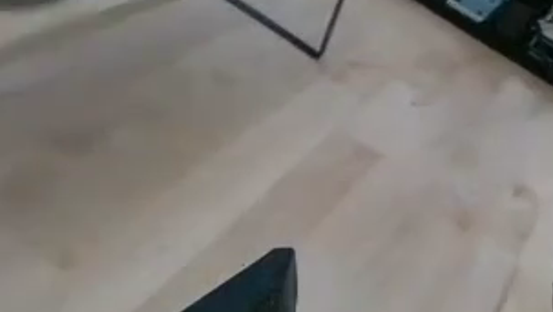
### Distance from the point at (400,163) to the point at (442,281)? Report lengths in cm. Answer in JSON.
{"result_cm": 12.0}

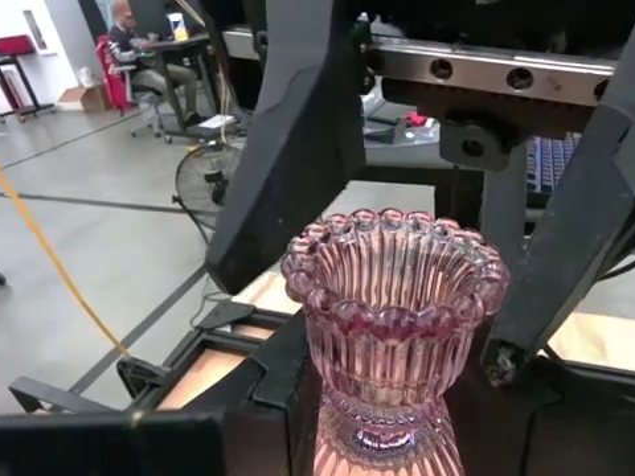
### Distance from the point at (7,216) to the point at (307,413)? Report lengths in cm. Answer in JSON.
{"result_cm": 448.2}

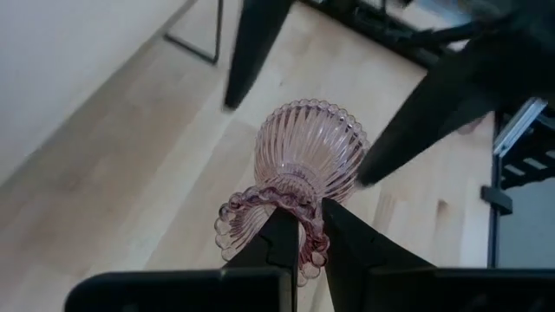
### Distance from the point at (78,181) to the point at (373,128)? Report lengths in cm. Answer in JSON.
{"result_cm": 40.7}

